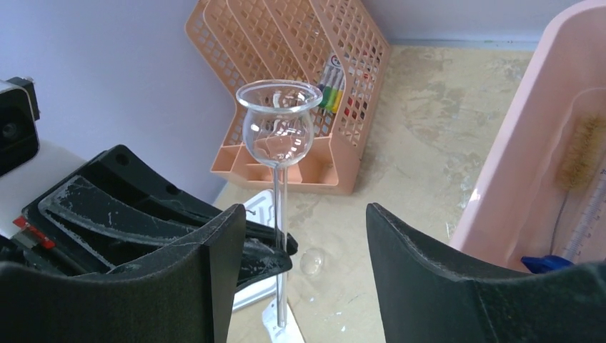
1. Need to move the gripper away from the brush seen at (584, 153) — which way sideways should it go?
left
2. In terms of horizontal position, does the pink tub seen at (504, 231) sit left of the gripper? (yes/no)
no
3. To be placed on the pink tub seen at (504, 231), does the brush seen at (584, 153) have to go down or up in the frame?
down
